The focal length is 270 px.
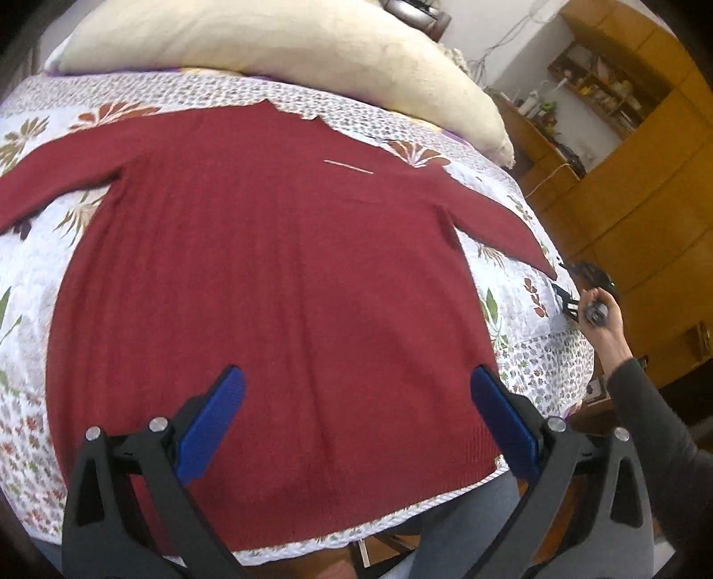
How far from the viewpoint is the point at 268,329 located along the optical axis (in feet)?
0.690

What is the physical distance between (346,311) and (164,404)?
176 mm

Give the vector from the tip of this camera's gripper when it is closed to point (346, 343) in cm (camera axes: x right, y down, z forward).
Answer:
(-1.0, 0.9, 10.6)

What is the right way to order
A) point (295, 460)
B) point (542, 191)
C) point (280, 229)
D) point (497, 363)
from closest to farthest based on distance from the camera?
point (295, 460) < point (280, 229) < point (497, 363) < point (542, 191)

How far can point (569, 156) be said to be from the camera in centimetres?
125.0

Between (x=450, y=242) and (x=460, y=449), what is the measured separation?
0.272m

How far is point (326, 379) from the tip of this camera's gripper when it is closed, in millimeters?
93

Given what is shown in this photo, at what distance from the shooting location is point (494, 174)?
2.329 ft

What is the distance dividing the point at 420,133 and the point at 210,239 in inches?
23.76

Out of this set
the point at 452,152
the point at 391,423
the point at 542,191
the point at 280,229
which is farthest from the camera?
the point at 542,191

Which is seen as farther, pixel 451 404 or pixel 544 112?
pixel 544 112

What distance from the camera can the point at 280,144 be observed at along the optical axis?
1.135 ft

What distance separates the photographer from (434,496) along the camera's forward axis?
8.78 inches

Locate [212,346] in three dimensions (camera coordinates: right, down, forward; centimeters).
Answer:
(-10.9, 4.0, 18.1)

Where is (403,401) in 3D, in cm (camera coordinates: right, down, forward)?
(4.1, 9.9, 23.4)

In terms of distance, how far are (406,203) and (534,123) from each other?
7.072 feet

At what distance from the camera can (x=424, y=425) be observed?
9.11 inches

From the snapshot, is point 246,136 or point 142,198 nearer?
point 142,198

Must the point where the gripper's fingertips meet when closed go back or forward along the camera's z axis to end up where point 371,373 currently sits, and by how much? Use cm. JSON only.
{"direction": "forward", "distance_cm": 10.3}

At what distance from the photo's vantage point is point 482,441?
25.3cm

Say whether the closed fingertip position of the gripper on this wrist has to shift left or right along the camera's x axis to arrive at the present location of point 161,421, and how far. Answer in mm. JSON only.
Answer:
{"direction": "left", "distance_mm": 64}

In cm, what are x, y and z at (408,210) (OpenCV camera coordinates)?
(7.2, -11.8, 37.6)

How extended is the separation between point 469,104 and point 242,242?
82.2 cm

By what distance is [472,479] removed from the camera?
23.8cm

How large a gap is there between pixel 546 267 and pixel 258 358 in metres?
0.625

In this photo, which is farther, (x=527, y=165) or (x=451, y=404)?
(x=527, y=165)

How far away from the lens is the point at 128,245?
0.175 metres
